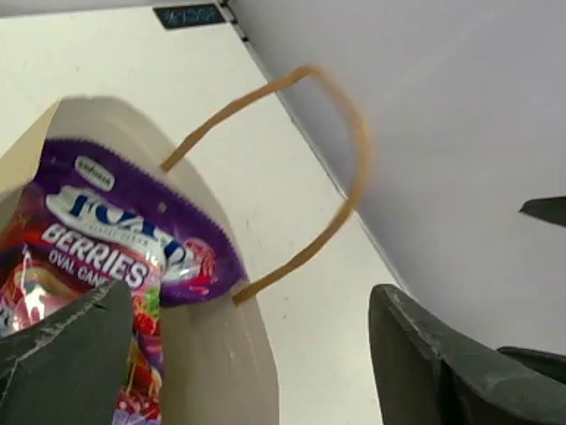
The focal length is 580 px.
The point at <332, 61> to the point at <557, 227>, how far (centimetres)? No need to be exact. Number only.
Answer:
35
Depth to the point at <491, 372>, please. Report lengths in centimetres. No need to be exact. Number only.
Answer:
9
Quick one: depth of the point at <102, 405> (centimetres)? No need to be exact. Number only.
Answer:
12
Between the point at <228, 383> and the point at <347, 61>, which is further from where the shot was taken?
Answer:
point at <347, 61>
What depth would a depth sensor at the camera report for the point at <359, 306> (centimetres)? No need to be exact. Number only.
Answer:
68
